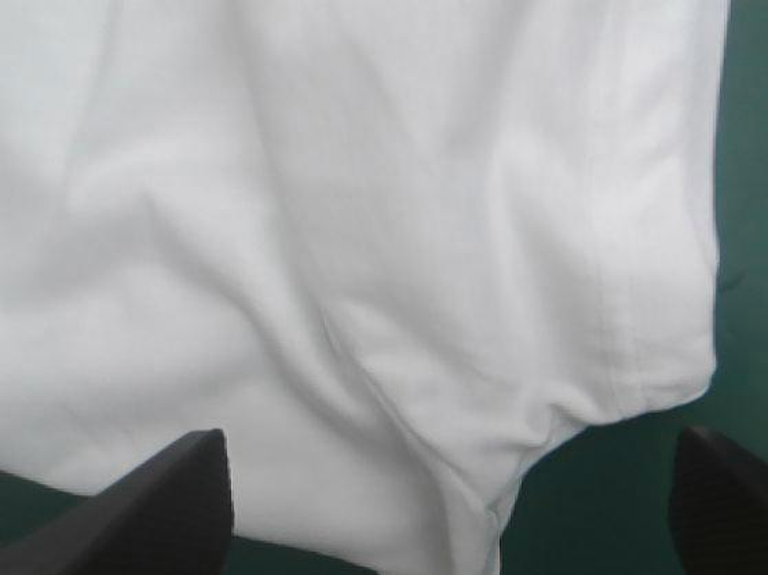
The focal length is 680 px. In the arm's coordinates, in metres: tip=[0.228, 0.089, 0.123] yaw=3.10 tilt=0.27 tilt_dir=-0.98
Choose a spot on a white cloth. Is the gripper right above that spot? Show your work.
White cloth: pixel (392, 241)
Spot straight below the gripper: (470, 415)
Error right in the picture ≈ -0.021 m
Error up in the picture ≈ 0.039 m
Picture right, in the arm's axes = (cos(yaw), sin(yaw)) = (cos(3.10), sin(3.10)) = (-0.999, 0.042)
Picture up, in the arm's axes = (-sin(yaw), cos(yaw)) = (-0.042, -0.999)
Move = error right × picture right + error up × picture up = -0.021 × (-0.999, 0.042) + 0.039 × (-0.042, -0.999) = (0.019, -0.040) m
Goal = tip + move = (0.228, 0.089) + (0.019, -0.040) = (0.247, 0.049) m
Distance to move = √(0.019² + (-0.040)²) = 0.044 m
Lined up (within 0.02 m)? 0.044 ≥ 0.02, so no
